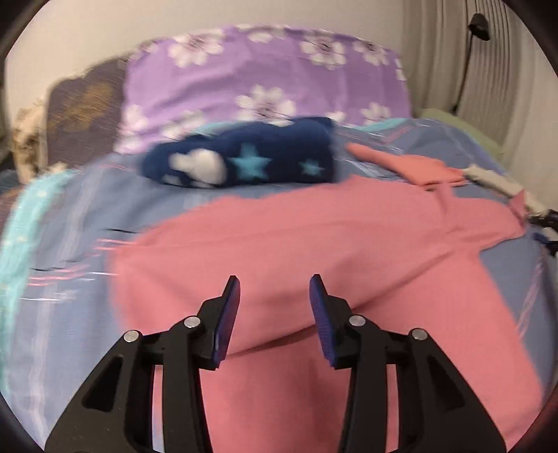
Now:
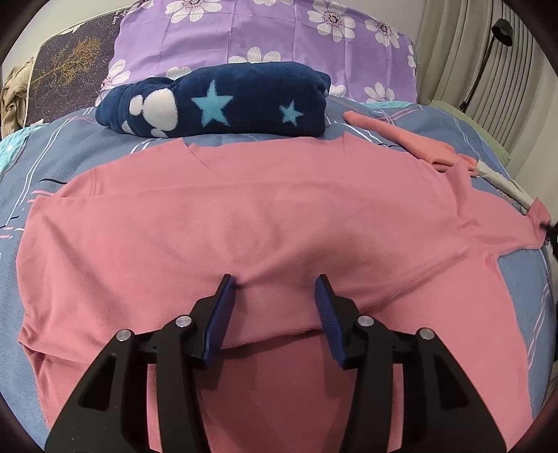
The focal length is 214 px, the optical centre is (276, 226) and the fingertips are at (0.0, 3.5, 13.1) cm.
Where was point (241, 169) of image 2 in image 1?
[284, 217]
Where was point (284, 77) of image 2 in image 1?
[302, 139]
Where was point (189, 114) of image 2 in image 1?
[229, 171]
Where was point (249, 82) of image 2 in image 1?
[276, 144]
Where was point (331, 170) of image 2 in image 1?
[346, 212]
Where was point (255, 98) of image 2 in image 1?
[283, 158]
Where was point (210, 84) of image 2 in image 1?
[241, 145]
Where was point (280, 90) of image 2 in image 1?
[300, 150]
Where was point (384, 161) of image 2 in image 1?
[382, 195]
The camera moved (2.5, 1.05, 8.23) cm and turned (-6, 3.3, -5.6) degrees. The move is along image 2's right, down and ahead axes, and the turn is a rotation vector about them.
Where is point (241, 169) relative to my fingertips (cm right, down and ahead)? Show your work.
Same point in image 1: (284, 217)
Lens distortion: small
With the camera's turn undone = (284, 217) rotated by (6, -3.3, 5.6) degrees = (274, 195)
Shift in x = 274 - 241 = 33 px
Pixels from centre = 274 - 276 = -2 px
Depth = (focal length · move right - pixels from centre · move ahead) / shift = (214 · 2.5 - (-2) · 8.23) / 33 = (535 - (-16.46)) / 33 = 551.46 / 33 = 16.7 cm
Right of the camera ≈ -2.8 cm
Down from the camera ≈ -4.6 cm
From the fingertips = (right, down, depth) - fingertips = (-2.8, -4.6, 16.7) - (0.0, 3.5, 13.1) = (-2.8, -8.1, 3.6) cm
Would closing now pinch that exact spot? no
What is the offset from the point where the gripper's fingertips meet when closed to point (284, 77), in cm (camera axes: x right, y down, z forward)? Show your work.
Same point in image 1: (302, 139)
Lens distortion: too large to triangulate
Depth ≈ 19.1 cm
Right of the camera ≈ 0.8 cm
Down from the camera ≈ -16.2 cm
From the fingertips = (right, down, depth) - fingertips = (0.8, -16.2, 19.1) - (0.0, 3.5, 13.1) = (0.8, -19.7, 6.0) cm
Would closing now pinch that exact spot? no
